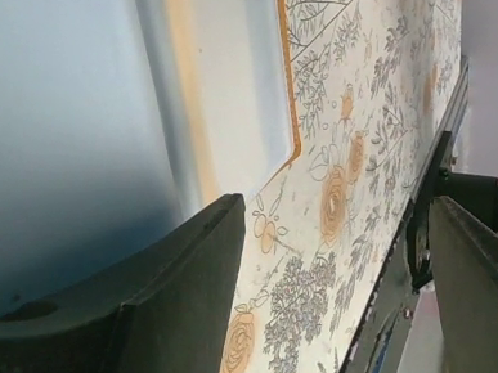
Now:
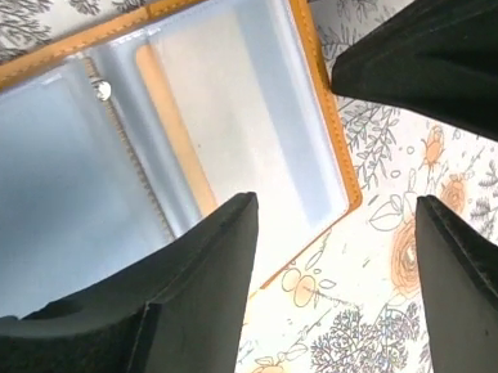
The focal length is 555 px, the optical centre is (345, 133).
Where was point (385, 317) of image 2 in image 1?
[316, 264]
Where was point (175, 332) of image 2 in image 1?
on the gripper
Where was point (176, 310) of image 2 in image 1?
on the gripper
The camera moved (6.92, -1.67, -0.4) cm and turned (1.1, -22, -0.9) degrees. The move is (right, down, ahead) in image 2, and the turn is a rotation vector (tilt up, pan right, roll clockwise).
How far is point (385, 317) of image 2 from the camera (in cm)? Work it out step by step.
Same point in image 1: (316, 264)
Lens distortion: small
Corrected for the turn = (316, 264) rotated by (-1.1, 22, 0.9) degrees = (534, 284)
Disparity in x = 534 − 385 = 149 px
Pixels from centre = 534 − 345 = 189 px
Depth = (focal length × move right − pixels from centre × move ahead) ÷ disparity = (555 × 6.92 − 189 × (-0.4)) ÷ 149 = (3840.6 − (-75.6)) ÷ 149 = 3916.2 ÷ 149 = 26.3 cm
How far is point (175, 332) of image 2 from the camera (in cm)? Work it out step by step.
Same point in image 1: it moves with the camera, so can't triangulate
Depth ≈ 7.5 cm
